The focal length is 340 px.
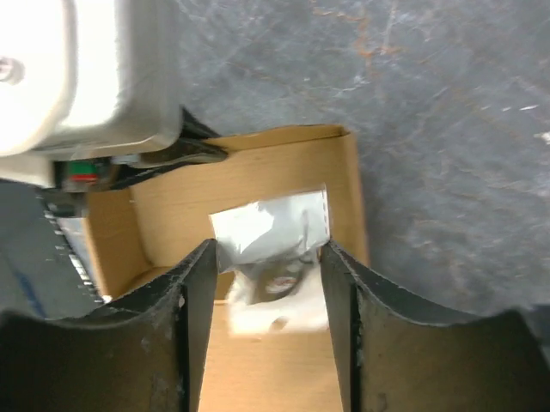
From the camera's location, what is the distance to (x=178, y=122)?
87mm

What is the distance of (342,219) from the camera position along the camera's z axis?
0.24m

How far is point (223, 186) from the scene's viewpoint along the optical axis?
26.5 cm

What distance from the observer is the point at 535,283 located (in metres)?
0.22

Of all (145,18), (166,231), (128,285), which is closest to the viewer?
(145,18)

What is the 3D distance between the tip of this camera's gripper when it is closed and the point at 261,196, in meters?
0.11

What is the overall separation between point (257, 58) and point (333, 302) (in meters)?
0.21

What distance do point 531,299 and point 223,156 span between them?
0.23 metres

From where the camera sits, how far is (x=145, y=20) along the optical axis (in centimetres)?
6.9

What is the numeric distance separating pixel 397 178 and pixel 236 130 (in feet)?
0.42

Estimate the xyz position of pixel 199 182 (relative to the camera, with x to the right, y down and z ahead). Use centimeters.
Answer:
(-5.9, -2.0, 27.2)

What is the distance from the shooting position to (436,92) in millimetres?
233

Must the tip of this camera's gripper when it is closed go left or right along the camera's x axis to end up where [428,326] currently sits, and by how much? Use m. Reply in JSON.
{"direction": "right", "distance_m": 0.025}

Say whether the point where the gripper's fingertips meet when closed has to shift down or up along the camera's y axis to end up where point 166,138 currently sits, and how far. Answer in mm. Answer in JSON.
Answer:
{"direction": "up", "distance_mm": 36}

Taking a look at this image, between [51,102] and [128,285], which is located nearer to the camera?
[51,102]

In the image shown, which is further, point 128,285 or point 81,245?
point 81,245

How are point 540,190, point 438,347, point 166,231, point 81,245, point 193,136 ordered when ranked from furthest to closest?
1. point 81,245
2. point 166,231
3. point 540,190
4. point 193,136
5. point 438,347

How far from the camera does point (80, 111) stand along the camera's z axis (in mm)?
63

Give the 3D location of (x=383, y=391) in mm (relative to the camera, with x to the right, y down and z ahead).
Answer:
(23, 39, 70)

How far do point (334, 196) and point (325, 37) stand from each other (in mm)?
121

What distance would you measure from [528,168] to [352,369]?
20.6 centimetres

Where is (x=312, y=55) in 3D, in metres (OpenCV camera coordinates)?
(0.030, -0.115, 0.255)

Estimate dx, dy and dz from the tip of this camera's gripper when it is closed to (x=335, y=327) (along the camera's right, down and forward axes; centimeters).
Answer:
(2.4, 2.4, -3.3)

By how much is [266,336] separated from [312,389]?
51mm

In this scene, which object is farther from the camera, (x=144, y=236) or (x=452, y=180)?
(x=144, y=236)

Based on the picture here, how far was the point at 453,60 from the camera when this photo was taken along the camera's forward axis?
0.23 metres

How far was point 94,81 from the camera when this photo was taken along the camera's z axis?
0.06m
